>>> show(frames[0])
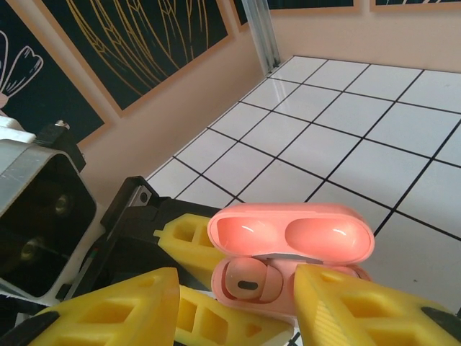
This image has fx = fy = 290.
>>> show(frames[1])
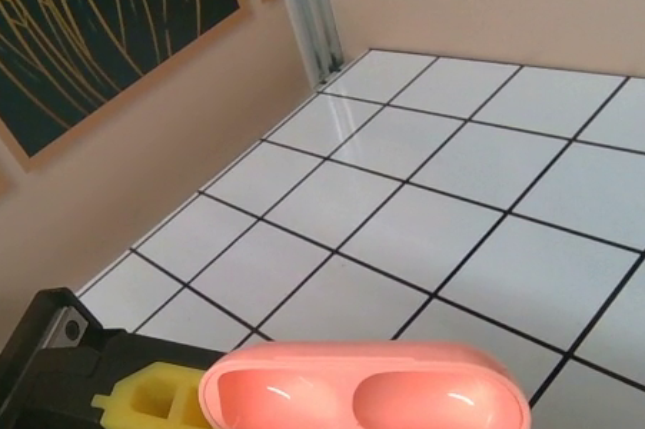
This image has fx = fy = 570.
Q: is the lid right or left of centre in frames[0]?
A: Right.
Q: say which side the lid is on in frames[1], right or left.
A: Right.
